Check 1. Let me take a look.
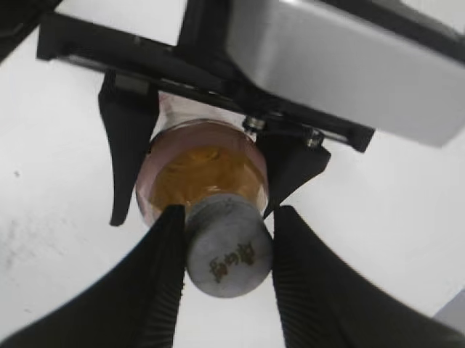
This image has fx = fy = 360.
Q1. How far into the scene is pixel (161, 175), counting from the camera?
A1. roughly 14.5 cm

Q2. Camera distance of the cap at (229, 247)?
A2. roughly 10.8 cm

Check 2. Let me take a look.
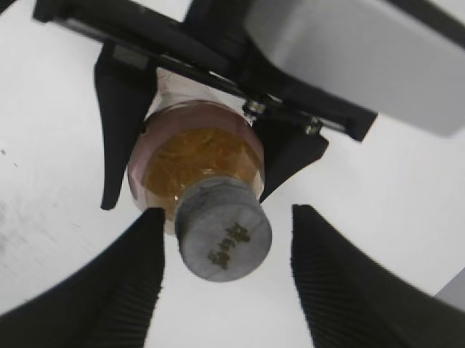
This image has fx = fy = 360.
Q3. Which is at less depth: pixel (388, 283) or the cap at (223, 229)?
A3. pixel (388, 283)

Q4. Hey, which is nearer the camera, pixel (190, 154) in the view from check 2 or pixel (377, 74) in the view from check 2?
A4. pixel (377, 74) in the view from check 2

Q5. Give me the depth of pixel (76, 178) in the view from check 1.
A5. roughly 30.3 cm

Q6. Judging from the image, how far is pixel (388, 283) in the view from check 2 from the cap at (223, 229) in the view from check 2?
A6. roughly 4.6 cm

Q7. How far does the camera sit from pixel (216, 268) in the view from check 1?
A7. roughly 10.9 cm

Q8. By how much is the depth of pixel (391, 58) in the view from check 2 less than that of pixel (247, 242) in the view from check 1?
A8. 3.0 cm

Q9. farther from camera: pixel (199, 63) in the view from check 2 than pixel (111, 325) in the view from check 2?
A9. yes

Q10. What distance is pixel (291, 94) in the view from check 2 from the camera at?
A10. roughly 14.7 cm

